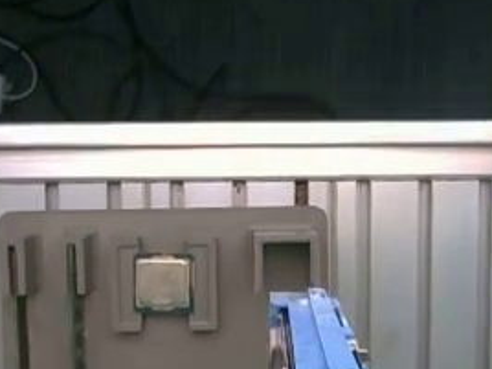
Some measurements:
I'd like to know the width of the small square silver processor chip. The small square silver processor chip: about 0.035 m.
